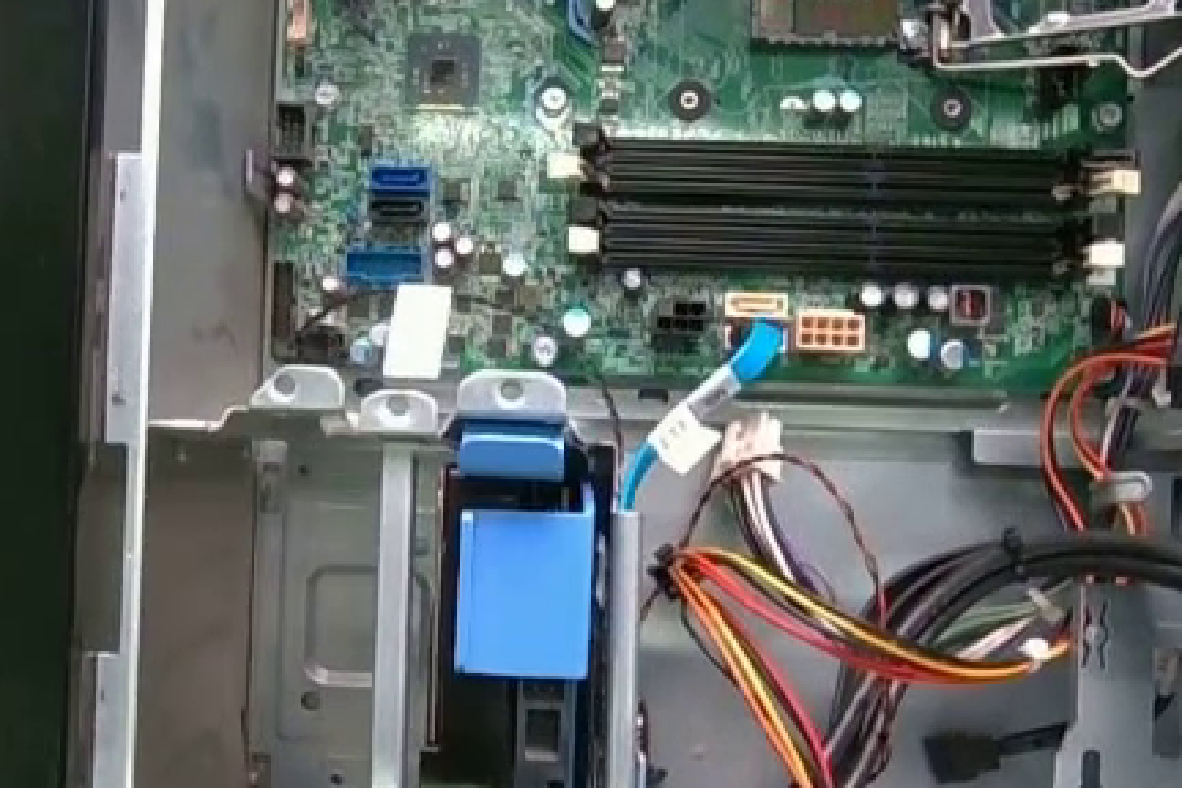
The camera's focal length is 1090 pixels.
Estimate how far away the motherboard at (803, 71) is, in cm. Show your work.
Physical size ~ 24.7 cm
Endpoints: (281, 59), (1128, 80)
Size in pixels = sqrt((1128 - 281)**2 + (80 - 59)**2) = 847 px
Distance from the camera = focal length * physical size / size in pixels = 1090 * 24.7 / 847 = 31.8 cm
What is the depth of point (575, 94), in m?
0.318
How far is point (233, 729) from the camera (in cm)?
31.0
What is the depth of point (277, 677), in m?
0.332
